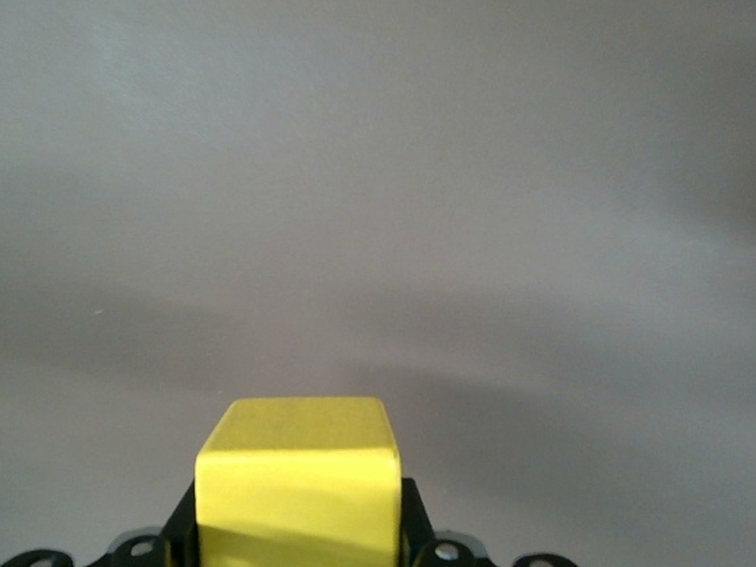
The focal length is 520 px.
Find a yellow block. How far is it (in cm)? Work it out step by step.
Pixel: (300, 481)
Opposite edges: (196, 517), (399, 517)
Span in the image = 399 - 196 = 203 px
Physical span ≈ 5.1 cm
Depth = focal length * physical span / span in the image = 520 * 5.1 / 203 = 13.1 cm
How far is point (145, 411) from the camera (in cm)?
34.1
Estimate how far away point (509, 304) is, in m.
0.313
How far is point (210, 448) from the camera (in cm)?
13.4
